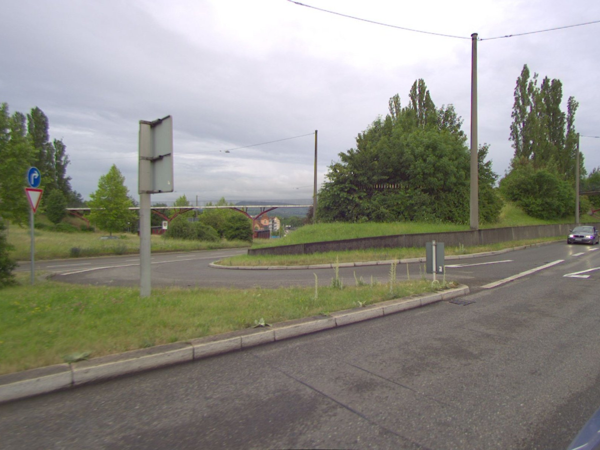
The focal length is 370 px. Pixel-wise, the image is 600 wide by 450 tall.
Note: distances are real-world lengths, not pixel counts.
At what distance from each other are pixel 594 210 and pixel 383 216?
49186 mm

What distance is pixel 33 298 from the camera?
294 inches

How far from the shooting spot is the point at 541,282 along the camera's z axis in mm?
9570

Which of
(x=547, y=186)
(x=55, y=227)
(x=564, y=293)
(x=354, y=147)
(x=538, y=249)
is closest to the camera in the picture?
(x=564, y=293)

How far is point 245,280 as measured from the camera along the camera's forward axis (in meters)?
12.4

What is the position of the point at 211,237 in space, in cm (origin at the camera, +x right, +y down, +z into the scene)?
(-1216, 172, 5197)

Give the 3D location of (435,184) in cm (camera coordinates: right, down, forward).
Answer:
(936, -269, 2523)

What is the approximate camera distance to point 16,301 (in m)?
7.11

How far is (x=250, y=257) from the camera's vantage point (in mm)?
21128

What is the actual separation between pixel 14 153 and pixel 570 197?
50412mm

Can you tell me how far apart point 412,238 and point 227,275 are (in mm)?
9453

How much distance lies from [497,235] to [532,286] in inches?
605

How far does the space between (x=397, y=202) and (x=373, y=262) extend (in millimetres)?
10812

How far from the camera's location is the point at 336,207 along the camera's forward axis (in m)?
29.1

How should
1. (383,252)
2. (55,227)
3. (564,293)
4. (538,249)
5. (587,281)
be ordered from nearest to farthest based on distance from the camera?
(564,293) → (587,281) → (383,252) → (538,249) → (55,227)

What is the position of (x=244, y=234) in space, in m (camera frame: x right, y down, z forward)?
(-9.03, 1.49, 60.93)

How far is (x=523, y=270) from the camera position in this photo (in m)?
12.0

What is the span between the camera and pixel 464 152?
2644 centimetres

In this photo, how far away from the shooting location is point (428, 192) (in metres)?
25.5

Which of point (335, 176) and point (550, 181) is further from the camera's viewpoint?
point (550, 181)

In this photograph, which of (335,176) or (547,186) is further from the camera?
(547,186)

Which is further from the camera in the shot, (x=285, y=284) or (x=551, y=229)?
(x=551, y=229)

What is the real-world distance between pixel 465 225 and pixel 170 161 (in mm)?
20664
